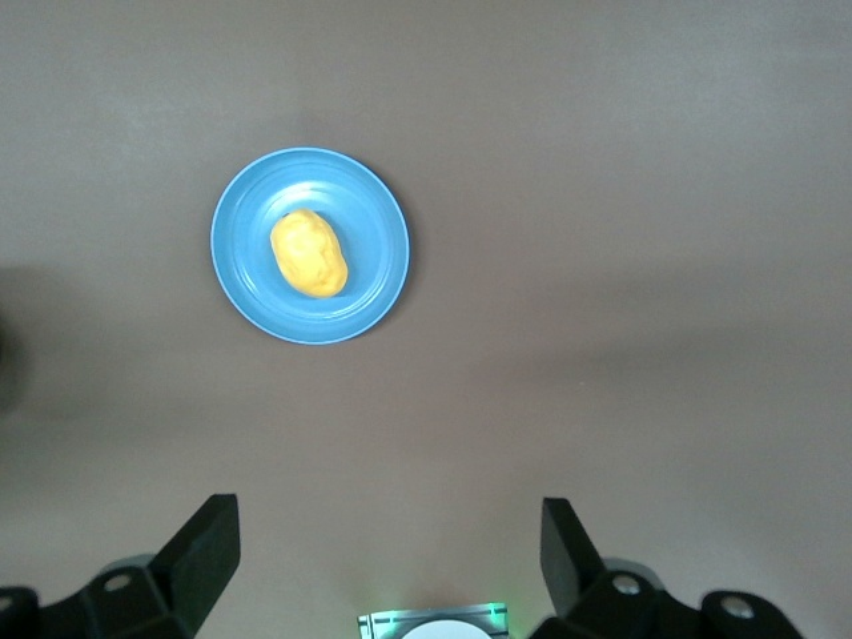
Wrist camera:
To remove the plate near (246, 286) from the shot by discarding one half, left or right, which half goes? Left.
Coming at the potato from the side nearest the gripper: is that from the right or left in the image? Right.
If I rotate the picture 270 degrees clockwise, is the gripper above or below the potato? Above.
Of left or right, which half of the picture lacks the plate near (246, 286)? Right.
